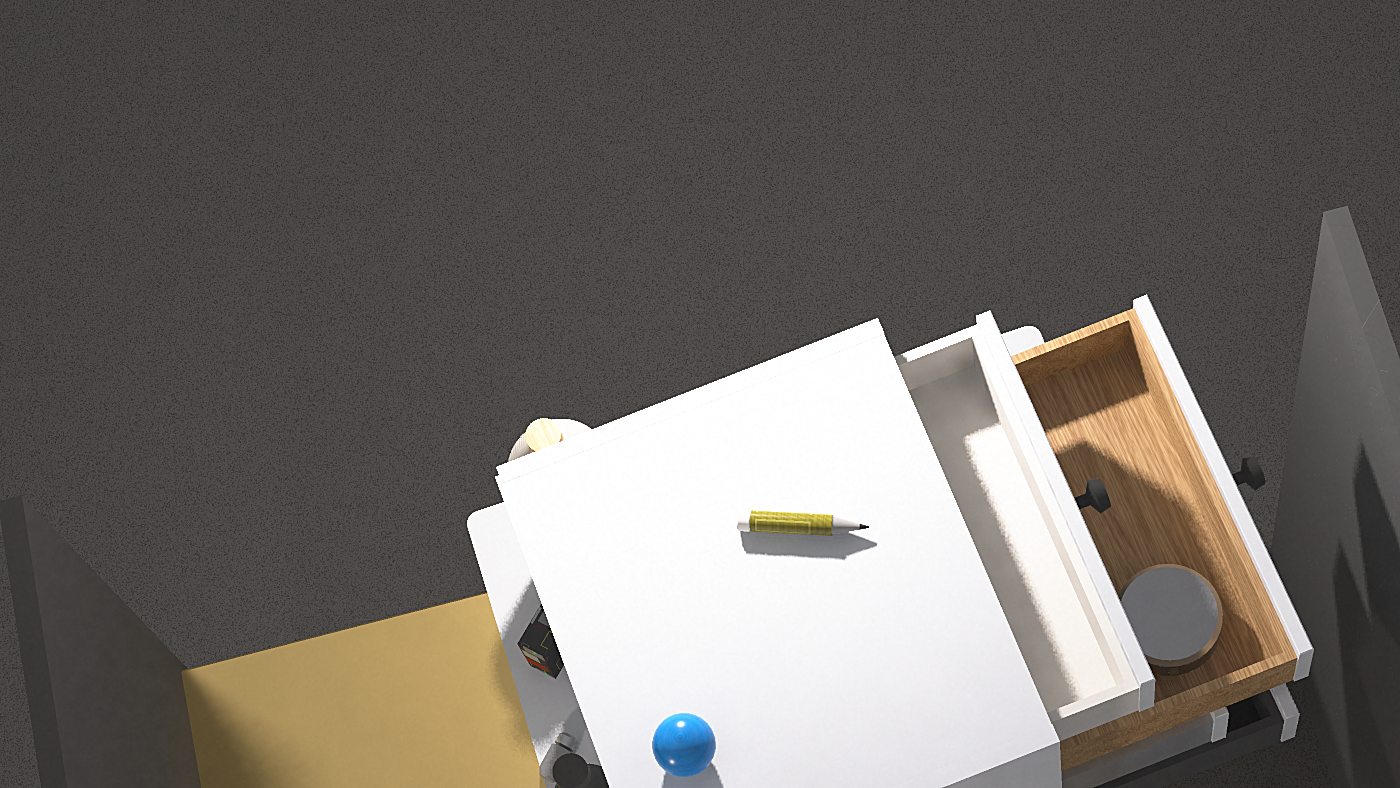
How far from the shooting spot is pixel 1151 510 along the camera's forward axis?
2579 mm

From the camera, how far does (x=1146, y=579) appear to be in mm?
2522

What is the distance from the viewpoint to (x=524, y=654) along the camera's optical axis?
2867 millimetres

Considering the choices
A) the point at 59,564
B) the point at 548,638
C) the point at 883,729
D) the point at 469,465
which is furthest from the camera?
the point at 469,465

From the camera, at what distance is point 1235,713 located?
2.699 meters

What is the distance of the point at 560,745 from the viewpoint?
285.4 cm

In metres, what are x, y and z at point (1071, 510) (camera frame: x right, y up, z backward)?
(0.282, -0.088, -2.412)

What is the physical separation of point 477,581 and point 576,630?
119.3 cm

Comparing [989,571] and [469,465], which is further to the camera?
[469,465]

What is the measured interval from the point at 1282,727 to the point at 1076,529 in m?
0.361

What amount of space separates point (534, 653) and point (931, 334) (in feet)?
3.103

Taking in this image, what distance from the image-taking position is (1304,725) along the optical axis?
341.9 cm

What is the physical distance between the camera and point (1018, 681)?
235.2 cm

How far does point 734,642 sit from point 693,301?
1326 millimetres

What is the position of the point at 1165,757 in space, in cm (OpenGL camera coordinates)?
(38.0, -29.7, -259.6)

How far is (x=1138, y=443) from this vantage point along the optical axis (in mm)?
2600

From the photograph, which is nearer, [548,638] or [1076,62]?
[548,638]
